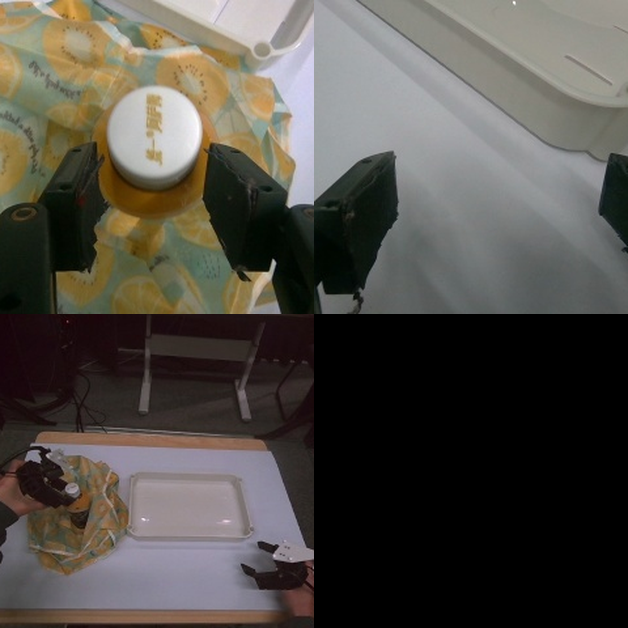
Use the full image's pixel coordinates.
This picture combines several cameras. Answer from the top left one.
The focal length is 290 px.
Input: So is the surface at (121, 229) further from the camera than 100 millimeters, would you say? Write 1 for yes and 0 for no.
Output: 1
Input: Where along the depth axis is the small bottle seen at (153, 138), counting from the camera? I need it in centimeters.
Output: 7.6
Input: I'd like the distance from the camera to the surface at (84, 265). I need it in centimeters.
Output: 7.7
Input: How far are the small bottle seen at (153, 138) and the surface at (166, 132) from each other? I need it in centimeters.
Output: 0.4
